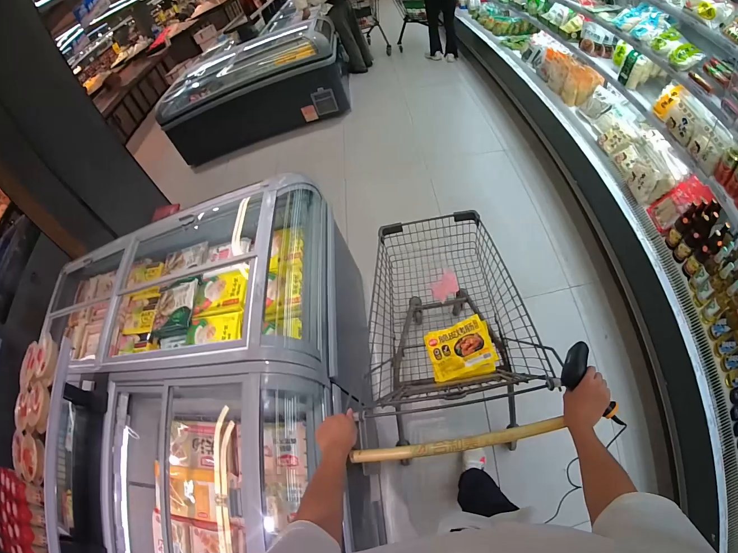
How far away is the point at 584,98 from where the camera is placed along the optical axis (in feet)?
5.43

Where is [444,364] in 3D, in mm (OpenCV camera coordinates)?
(250, 296, 1105)

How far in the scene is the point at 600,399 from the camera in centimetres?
50.9

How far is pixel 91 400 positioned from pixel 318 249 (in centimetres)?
111.8

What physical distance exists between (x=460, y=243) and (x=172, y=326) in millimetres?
1302

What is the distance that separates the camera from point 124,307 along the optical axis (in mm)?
1519

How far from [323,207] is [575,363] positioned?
1.10 m

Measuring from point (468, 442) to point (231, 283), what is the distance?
3.811 feet

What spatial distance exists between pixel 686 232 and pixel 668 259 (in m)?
0.17

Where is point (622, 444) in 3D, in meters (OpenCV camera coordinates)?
(1.280, 0.863, 1.233)

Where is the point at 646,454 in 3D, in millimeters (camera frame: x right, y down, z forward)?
(1393, 913, 1130)

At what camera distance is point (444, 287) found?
51.53 inches

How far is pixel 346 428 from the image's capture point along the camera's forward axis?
634mm

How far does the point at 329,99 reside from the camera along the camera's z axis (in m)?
2.83

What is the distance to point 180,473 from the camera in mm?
1002

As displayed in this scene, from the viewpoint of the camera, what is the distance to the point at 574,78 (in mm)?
1652

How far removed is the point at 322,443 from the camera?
2.019ft
